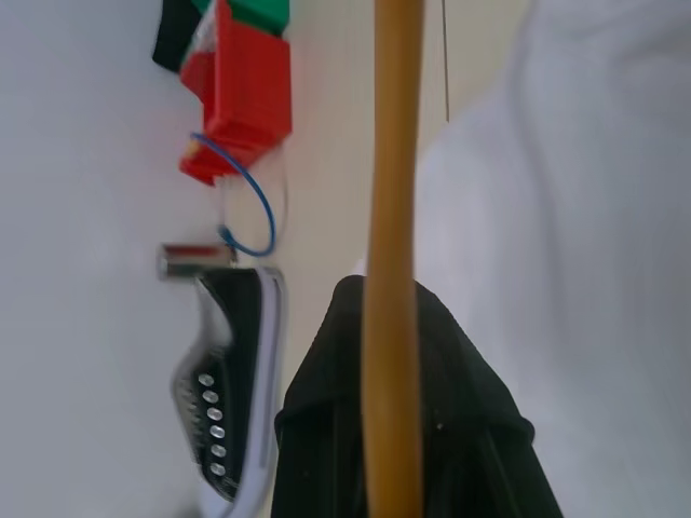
What's the depth to the shorts at (583, 271)? Use a full sentence.
Answer: Along the camera's viewing axis, the shorts at (583, 271) is 6.9 inches out.
What distance is the surface at (653, 453) from the camera at? Use a full sentence.
Answer: From where the picture was taken, the surface at (653, 453) is about 6.0 inches away.
What is the distance between the camera and the surface at (658, 213)? Use a full sentence.
Answer: The surface at (658, 213) is at a depth of 6.1 inches.
i need the depth for the surface at (658, 338)
Use a full sentence.
Answer: The distance from the camera to the surface at (658, 338) is 6.0 inches.
Depth estimate for the surface at (455, 121), please. Use a full sentence.
Answer: The range from the camera to the surface at (455, 121) is 9.4 inches.
How far away from the viewer does the surface at (202, 489) sit? Use a full sentence.
Answer: From the lens, the surface at (202, 489) is about 17.0 inches away.
